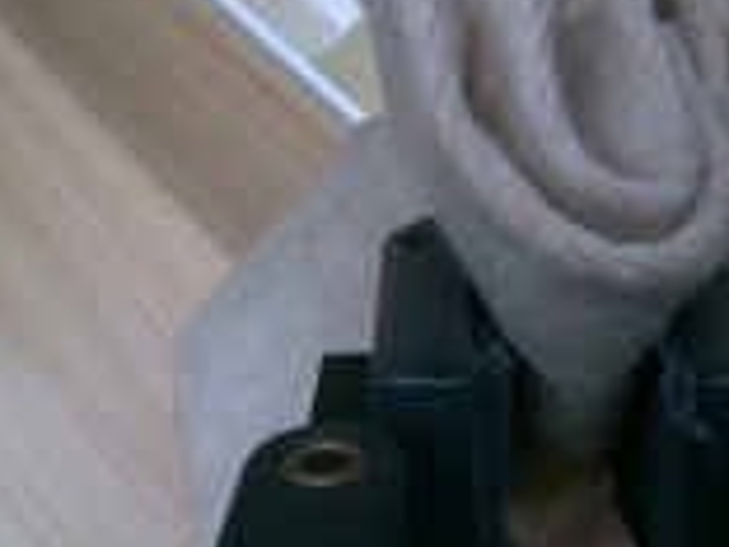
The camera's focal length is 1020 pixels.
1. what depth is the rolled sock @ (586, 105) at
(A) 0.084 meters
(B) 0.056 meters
(A)
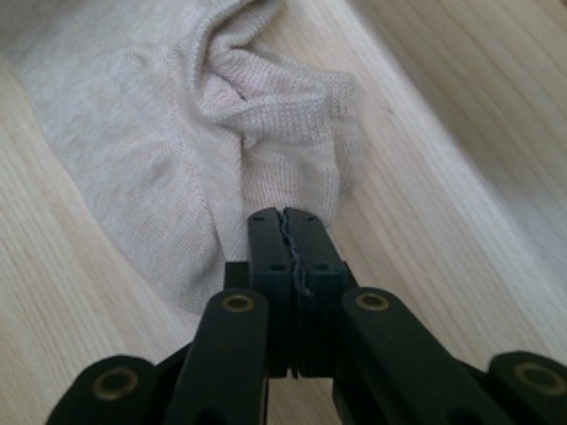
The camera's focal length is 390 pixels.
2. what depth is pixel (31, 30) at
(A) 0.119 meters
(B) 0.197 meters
(A)
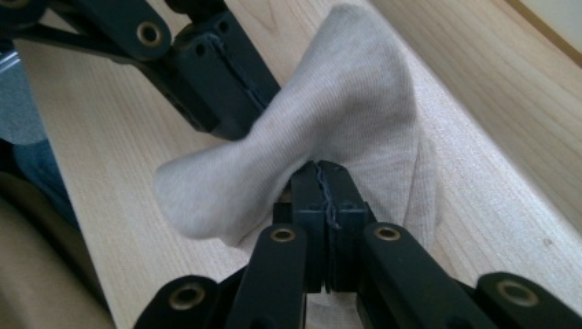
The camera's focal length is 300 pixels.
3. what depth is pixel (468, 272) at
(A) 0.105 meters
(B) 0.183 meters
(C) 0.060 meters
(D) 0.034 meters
(A)
